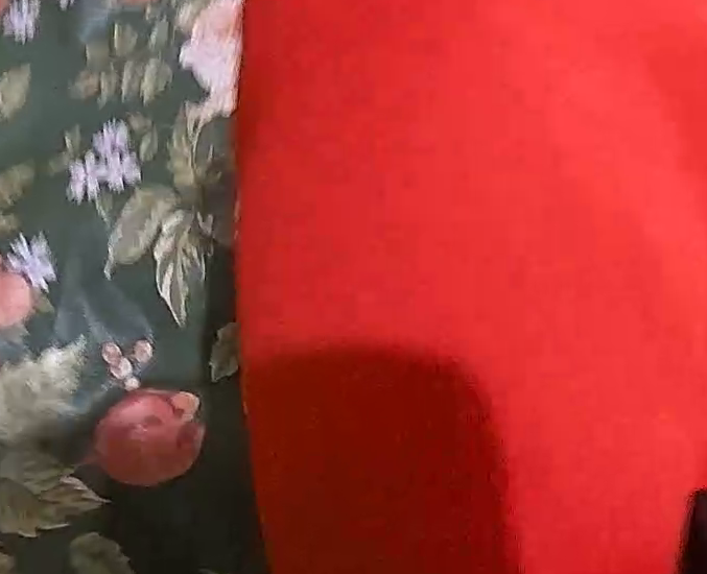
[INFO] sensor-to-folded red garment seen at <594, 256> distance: 9 centimetres
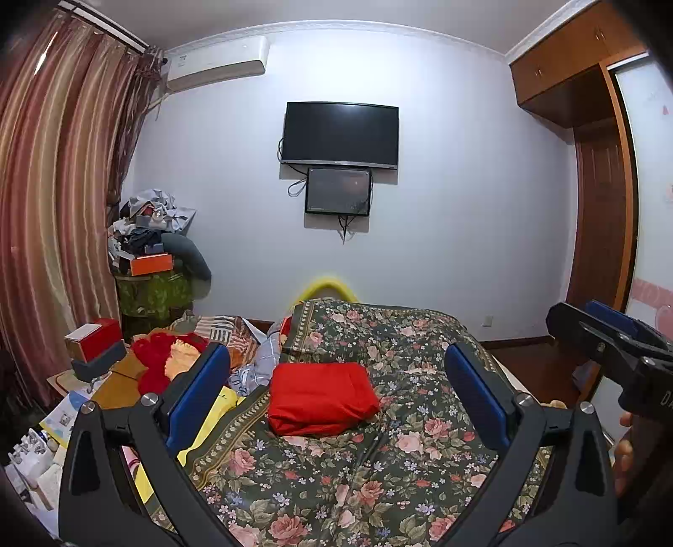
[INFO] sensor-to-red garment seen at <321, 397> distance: 51 centimetres
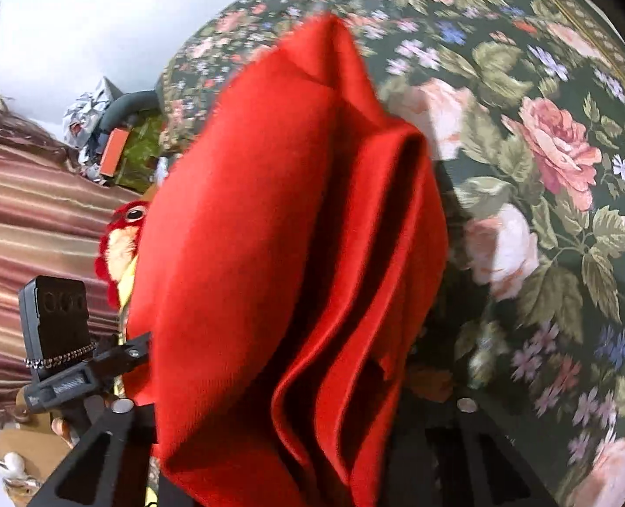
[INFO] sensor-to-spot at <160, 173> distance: 49 centimetres
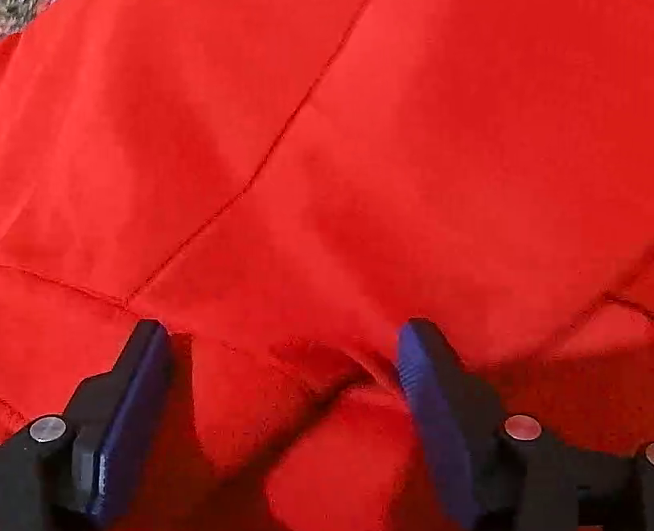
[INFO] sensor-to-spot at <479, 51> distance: 13 centimetres
